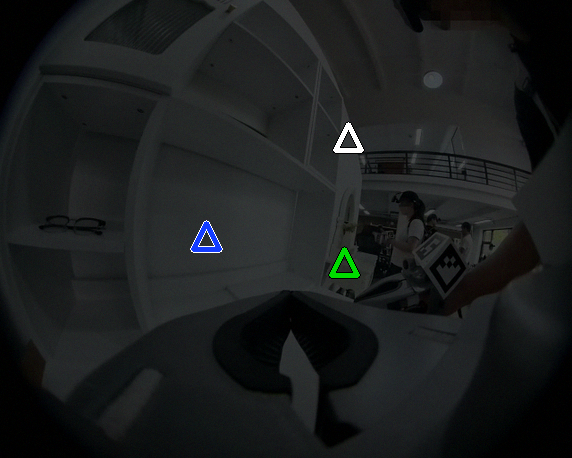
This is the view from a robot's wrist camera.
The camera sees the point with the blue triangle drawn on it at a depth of 0.5 m.
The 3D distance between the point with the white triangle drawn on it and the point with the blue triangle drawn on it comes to 1.9 m.
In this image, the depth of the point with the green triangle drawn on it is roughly 1.3 m.
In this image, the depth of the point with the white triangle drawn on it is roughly 1.4 m.
